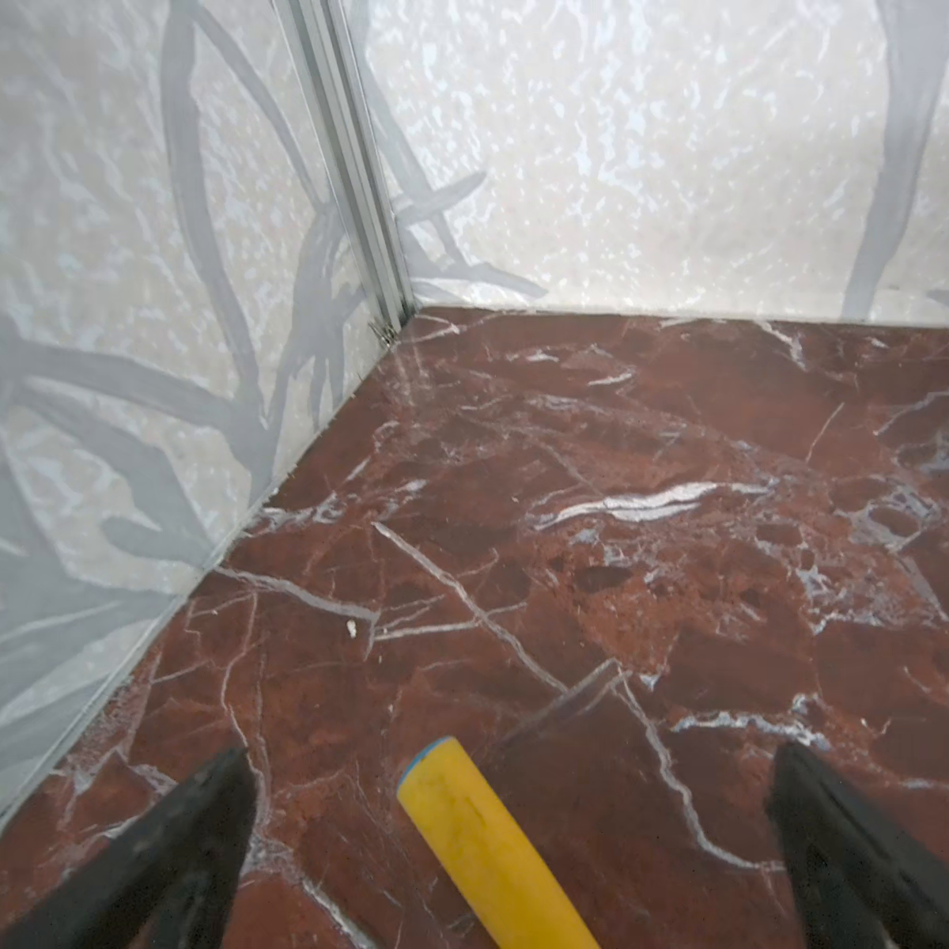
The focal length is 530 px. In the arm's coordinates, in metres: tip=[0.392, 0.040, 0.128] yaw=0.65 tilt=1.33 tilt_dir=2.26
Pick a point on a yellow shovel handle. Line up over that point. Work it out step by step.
Yellow shovel handle: pixel (487, 847)
Going straight down, the gripper lands at: (552, 916)
Error right in the picture ≈ -0.019 m
Error up in the picture ≈ 0.015 m
Picture right, in the arm's axes = (cos(yaw), sin(yaw)) = (cos(0.65), sin(0.65)) = (0.796, 0.605)
Picture up, in the arm's axes = (-sin(yaw), cos(yaw)) = (-0.605, 0.796)
Move = error right × picture right + error up × picture up = -0.019 × (0.796, 0.605) + 0.015 × (-0.605, 0.796) = (-0.024, 0.000) m
Target = tip + move = (0.392, 0.040) + (-0.024, 0.000) = (0.368, 0.040) m
Length of the move = √((-0.024)² + 0.000²) = 0.024 m
Lined up already (within 0.02 m)? 0.024 ≥ 0.02, so no
